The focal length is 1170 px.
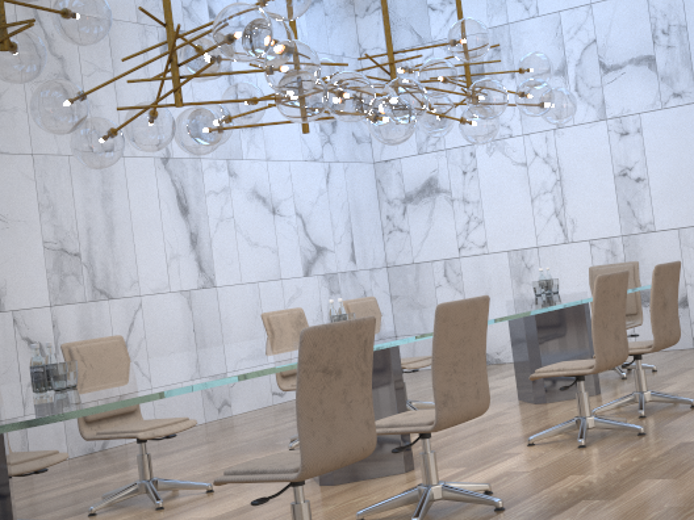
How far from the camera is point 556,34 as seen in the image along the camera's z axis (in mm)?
12420

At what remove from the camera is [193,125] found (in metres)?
6.67

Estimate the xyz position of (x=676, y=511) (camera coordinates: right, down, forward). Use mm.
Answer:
(1393, 1068, 4852)

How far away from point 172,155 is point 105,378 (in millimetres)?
5724

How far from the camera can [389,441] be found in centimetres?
677

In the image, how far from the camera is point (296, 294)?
12398mm

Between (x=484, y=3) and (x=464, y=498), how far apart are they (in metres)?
8.49

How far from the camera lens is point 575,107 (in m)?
8.39

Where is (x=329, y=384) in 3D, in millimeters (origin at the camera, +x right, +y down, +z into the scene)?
(-66, 482, 4568)

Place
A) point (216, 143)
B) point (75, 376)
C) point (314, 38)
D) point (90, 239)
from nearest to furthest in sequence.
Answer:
point (75, 376) → point (216, 143) → point (90, 239) → point (314, 38)

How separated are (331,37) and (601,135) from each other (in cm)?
338

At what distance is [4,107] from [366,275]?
5.05 metres

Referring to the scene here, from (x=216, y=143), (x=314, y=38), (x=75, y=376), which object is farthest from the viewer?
(x=314, y=38)

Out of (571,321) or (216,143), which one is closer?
(216,143)

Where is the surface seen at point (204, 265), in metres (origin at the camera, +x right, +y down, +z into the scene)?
(-1.35, 0.05, 11.30)

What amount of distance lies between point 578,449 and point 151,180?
5506mm

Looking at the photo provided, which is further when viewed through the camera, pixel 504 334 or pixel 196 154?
pixel 504 334

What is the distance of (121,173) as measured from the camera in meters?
10.6

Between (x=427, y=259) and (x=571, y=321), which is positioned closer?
(x=571, y=321)

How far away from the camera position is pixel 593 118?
40.1 ft

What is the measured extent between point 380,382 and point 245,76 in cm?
607

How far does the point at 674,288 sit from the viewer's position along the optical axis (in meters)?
7.86

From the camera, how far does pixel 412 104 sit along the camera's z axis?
22.3 feet
